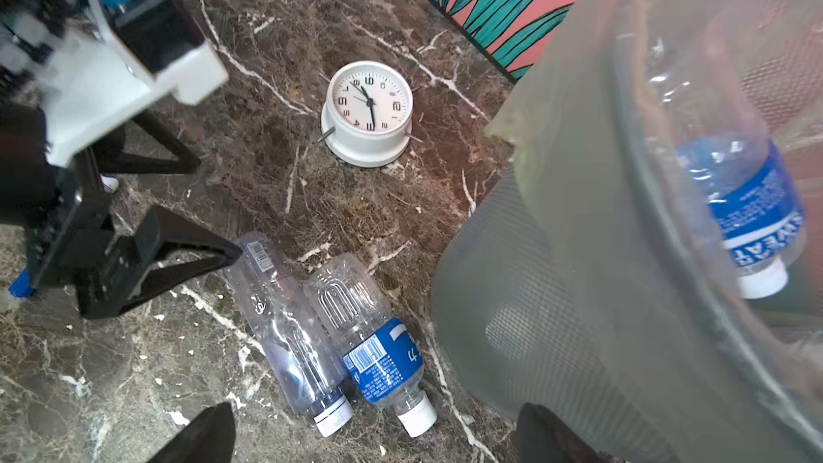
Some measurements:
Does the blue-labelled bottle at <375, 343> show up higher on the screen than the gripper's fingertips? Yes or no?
Yes.
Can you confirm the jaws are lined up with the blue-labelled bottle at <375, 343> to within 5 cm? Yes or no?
No.
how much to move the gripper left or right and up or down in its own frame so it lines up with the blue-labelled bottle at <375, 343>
Right 5 mm; down 117 mm.
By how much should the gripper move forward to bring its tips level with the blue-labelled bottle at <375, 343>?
Approximately 153 mm.
